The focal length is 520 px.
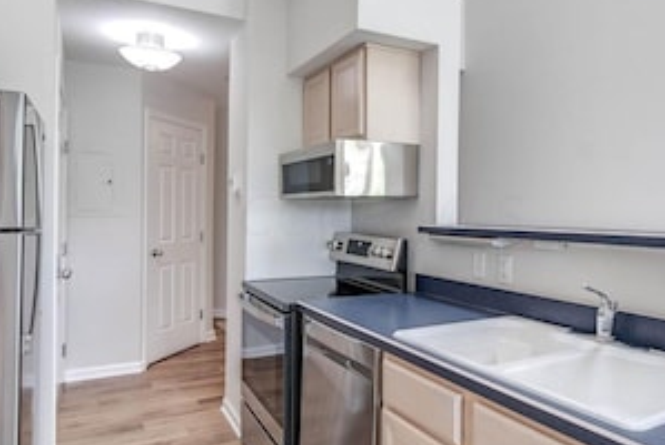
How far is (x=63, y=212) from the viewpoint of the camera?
12.3ft

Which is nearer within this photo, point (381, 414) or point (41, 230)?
point (381, 414)

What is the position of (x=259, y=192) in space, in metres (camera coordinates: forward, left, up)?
(3.06, 0.40, 0.17)

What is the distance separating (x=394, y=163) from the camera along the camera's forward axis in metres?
2.52

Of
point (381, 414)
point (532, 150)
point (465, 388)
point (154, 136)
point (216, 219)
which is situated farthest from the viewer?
point (216, 219)

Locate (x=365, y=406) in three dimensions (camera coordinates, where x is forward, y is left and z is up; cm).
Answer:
(180, -13, -63)

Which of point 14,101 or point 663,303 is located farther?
point 14,101

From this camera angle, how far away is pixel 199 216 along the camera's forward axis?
5.26m

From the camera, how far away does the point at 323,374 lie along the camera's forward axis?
2.07 m

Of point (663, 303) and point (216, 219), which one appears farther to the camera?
point (216, 219)

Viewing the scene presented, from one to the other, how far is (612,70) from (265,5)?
205 centimetres

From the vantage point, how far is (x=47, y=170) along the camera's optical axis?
2.71m

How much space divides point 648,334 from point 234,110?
101 inches

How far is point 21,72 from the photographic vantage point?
103 inches

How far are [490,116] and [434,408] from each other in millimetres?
1394

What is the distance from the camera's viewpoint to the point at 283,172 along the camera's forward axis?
3.00 metres

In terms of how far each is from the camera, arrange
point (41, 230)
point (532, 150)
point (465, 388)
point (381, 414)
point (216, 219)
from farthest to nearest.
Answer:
point (216, 219), point (41, 230), point (532, 150), point (381, 414), point (465, 388)

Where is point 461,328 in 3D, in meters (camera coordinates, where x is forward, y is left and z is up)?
(1.85, -0.48, -0.38)

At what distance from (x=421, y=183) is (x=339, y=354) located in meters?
1.02

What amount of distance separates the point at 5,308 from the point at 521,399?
5.73 feet

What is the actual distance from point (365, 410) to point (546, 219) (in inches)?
39.5

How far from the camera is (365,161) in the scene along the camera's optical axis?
2.47 metres

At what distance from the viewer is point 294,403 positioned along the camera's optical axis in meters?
2.29
